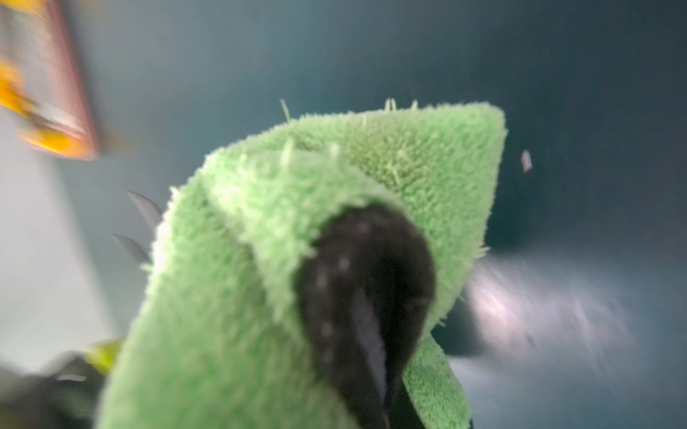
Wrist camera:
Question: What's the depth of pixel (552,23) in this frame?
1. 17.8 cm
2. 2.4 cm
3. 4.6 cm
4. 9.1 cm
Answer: 4.

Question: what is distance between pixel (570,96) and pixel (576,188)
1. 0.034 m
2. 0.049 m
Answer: 1.

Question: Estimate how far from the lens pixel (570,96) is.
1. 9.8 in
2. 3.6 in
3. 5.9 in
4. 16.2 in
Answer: 2.

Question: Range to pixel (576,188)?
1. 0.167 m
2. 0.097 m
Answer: 2.

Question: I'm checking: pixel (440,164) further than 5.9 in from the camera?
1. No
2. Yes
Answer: 1.

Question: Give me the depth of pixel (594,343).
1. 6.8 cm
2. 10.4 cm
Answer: 2.

